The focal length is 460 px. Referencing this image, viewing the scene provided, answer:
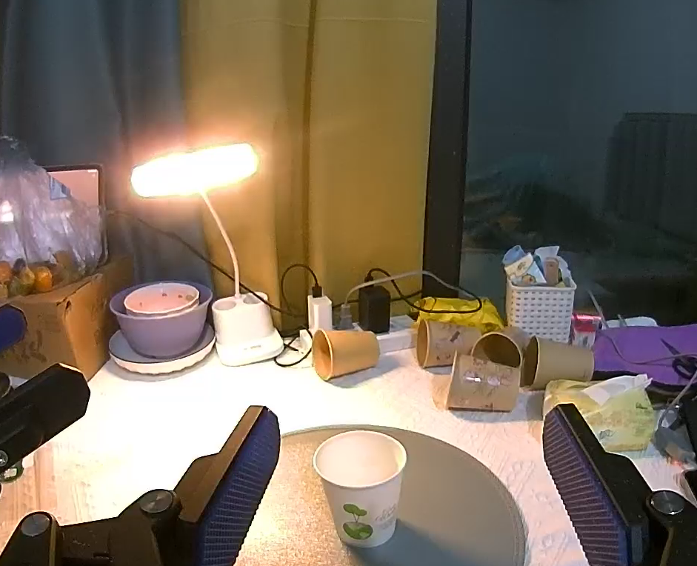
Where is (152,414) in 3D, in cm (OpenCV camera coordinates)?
(-25.3, 16.4, 52.7)

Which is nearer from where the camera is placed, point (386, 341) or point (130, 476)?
point (130, 476)

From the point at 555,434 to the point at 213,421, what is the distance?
0.49m

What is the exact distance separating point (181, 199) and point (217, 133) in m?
0.13

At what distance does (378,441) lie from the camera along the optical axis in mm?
364

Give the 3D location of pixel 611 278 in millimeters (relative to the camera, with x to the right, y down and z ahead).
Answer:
(558, -12, 857)

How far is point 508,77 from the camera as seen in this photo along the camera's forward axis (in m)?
0.70

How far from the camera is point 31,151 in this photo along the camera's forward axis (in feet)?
2.09

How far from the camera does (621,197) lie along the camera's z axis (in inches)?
31.65

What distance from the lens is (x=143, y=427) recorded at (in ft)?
1.64

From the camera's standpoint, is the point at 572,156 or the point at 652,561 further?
the point at 572,156

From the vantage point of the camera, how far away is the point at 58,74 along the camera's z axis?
23.44 inches

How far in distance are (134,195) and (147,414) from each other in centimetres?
37.6

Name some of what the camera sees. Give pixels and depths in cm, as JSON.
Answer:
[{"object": "purple bowl", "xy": [163, 321], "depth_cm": 60.6}, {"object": "white basket", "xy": [541, 308], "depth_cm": 62.3}, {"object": "cup", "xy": [358, 487], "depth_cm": 30.7}, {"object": "white tablecloth", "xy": [122, 456], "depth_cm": 44.4}, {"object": "lit desk lamp", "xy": [195, 170], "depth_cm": 51.4}]

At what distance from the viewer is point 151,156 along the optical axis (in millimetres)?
653

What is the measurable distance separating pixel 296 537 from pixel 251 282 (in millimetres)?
436

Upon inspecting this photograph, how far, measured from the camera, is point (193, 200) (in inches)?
26.28

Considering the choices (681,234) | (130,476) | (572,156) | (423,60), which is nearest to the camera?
(130,476)
